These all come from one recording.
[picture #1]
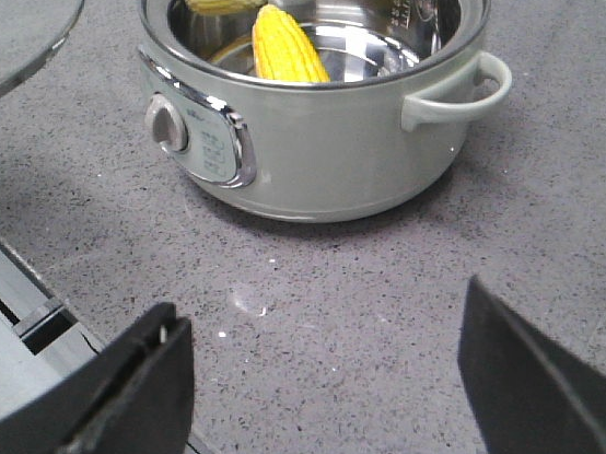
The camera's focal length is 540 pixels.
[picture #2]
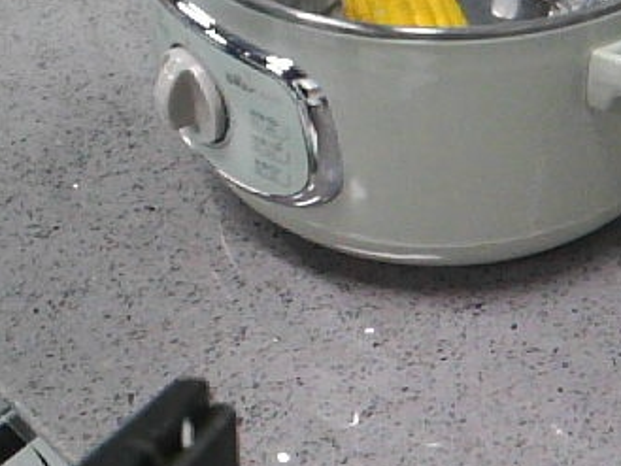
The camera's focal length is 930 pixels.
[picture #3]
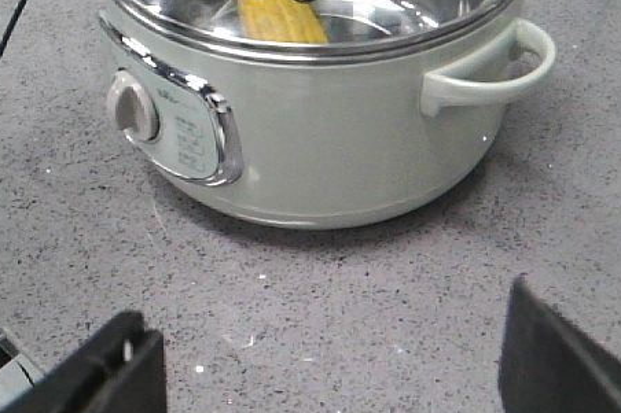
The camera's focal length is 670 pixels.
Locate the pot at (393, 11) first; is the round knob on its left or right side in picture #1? Left
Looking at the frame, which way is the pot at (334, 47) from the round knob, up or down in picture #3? Up
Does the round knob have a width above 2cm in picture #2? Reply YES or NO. YES
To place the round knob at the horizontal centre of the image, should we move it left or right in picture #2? Right
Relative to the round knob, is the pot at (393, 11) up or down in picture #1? Up
